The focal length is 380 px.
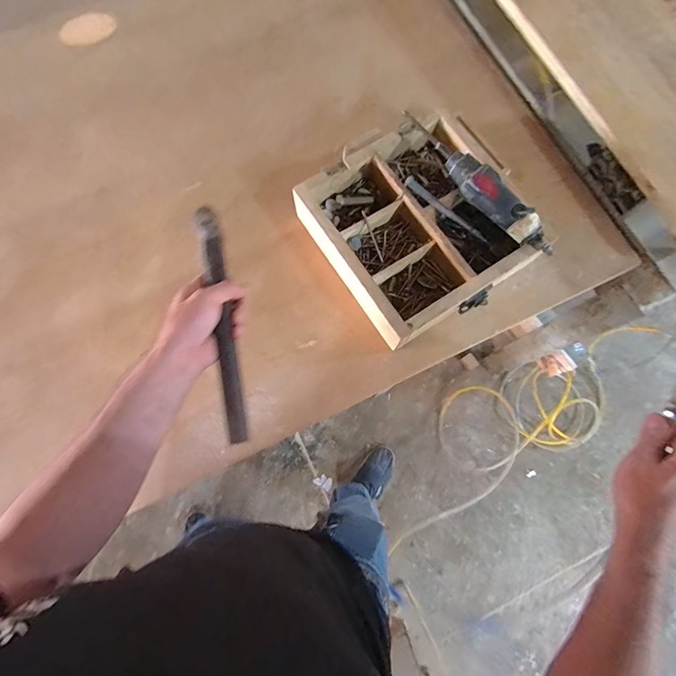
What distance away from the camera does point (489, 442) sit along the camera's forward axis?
138.2cm

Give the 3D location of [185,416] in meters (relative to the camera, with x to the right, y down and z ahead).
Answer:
(-0.241, 0.125, 0.603)

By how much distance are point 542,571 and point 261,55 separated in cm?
167.6

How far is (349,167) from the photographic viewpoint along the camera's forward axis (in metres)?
0.63

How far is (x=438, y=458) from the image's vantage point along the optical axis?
1364mm

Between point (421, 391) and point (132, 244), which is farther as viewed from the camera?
point (421, 391)

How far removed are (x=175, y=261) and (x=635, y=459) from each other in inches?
27.98

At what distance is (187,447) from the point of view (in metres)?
0.59

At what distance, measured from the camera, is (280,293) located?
0.65m

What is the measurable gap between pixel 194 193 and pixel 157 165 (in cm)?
9.3

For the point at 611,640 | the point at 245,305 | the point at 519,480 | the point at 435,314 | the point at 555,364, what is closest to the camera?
the point at 611,640

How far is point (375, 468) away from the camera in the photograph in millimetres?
1310

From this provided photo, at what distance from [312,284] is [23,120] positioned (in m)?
0.67

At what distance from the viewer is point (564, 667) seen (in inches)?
13.93

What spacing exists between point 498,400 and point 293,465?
78.4 centimetres

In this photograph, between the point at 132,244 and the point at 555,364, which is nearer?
the point at 132,244

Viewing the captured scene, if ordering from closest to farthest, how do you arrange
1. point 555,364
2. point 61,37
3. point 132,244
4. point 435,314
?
1. point 435,314
2. point 132,244
3. point 61,37
4. point 555,364

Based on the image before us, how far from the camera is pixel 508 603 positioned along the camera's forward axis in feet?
4.08

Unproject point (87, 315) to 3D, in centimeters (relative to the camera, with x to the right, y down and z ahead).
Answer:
(-43.1, -3.9, 65.6)

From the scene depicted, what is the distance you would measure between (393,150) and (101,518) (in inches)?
26.03

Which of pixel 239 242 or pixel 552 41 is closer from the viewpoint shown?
pixel 239 242

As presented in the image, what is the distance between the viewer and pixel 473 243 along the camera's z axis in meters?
0.63

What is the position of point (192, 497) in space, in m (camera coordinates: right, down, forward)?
(-0.509, 0.558, 1.336)
